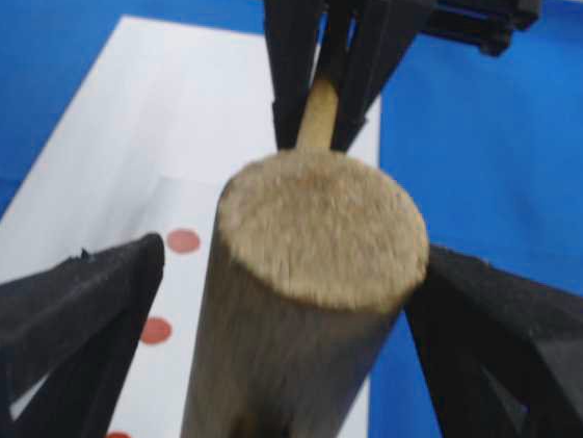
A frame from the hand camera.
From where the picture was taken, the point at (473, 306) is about 0.113 metres away.
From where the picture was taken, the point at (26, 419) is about 0.124 metres away.
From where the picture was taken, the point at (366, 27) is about 0.205 metres away.
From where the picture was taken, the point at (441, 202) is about 0.437 metres away.
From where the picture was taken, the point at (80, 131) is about 0.444 metres away.
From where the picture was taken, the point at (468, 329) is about 0.115 metres away.
